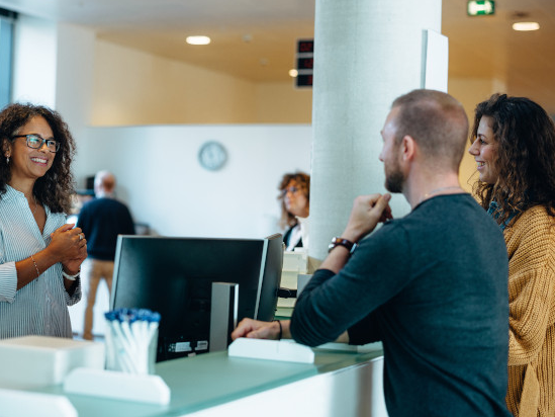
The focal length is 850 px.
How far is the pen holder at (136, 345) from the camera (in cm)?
167.0
